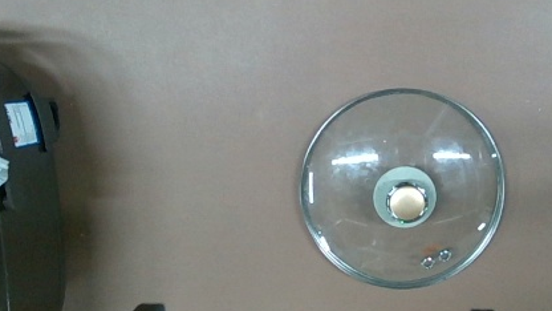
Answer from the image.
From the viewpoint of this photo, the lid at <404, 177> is 56.6 cm away.
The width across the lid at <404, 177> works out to 24.0 cm.
